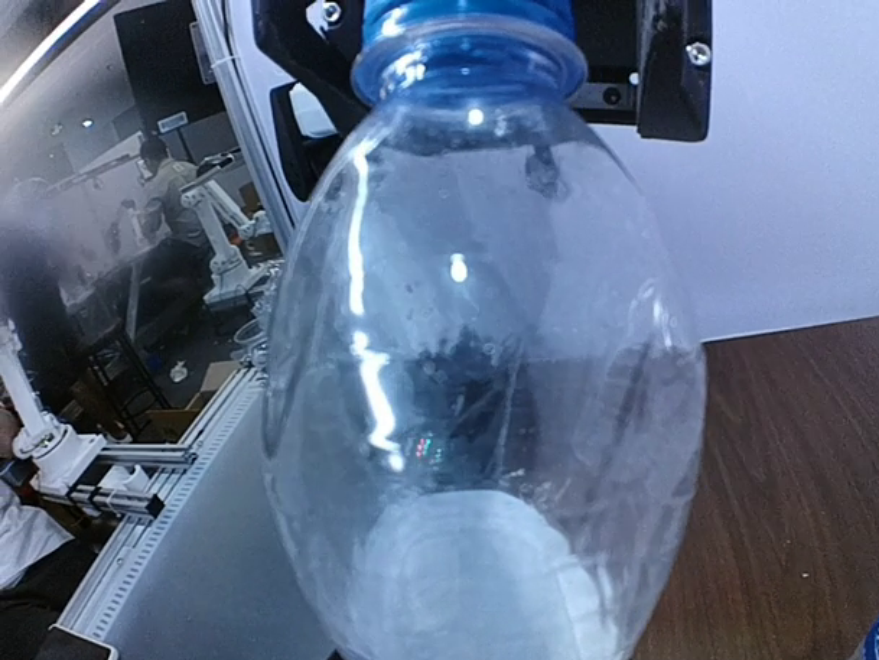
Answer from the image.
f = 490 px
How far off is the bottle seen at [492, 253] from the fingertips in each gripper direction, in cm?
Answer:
0 centimeters to the right, 7 centimeters up and 1 centimeter back
